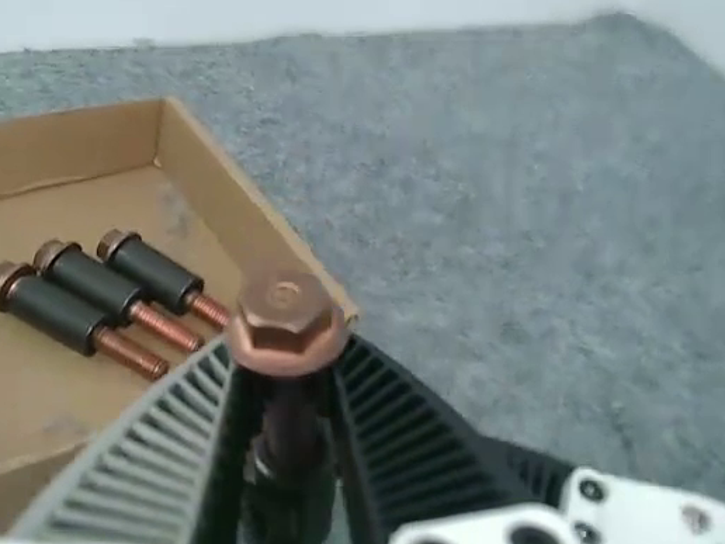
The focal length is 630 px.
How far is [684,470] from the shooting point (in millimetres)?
272

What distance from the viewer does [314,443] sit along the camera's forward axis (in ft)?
0.406

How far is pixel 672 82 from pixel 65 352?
0.561 meters

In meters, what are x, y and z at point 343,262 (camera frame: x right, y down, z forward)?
(-0.010, -0.005, 0.317)

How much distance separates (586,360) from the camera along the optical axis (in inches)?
11.96

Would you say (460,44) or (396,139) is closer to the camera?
(396,139)

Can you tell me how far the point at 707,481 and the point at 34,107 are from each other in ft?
1.259

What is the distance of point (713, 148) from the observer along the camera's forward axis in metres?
0.503

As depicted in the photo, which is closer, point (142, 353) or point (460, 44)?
point (142, 353)

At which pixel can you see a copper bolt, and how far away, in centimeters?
[284, 322], 10.8 centimeters

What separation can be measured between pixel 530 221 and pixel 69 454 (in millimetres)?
284

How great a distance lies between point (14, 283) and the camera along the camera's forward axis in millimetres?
236

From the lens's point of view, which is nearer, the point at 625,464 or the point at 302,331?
the point at 302,331

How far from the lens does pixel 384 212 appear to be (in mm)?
354

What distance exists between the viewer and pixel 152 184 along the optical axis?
32.0 centimetres

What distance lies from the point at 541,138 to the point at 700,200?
0.373 ft

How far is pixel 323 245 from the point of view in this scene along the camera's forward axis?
0.323m

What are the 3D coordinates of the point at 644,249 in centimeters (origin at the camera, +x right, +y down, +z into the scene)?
(16.7, -1.3, 38.2)
